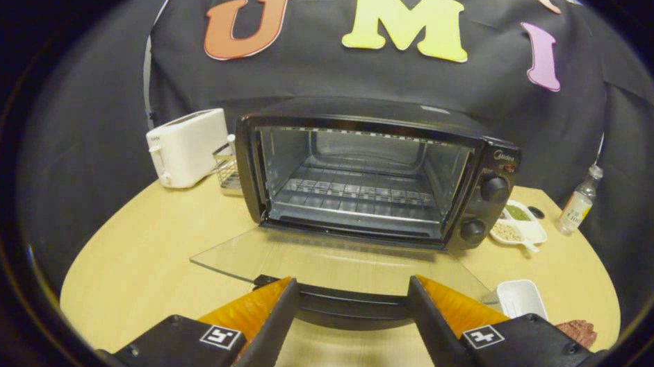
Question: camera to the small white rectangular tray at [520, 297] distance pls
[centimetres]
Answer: around 16.6 cm

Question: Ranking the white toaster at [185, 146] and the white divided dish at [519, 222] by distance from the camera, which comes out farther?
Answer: the white toaster

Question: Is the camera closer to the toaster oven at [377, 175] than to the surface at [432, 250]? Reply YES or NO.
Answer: NO

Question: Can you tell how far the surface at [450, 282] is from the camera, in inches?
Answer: around 9.4 in

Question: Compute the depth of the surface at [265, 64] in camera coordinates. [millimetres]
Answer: around 542 mm

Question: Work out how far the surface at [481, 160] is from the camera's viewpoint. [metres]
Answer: around 0.196 m

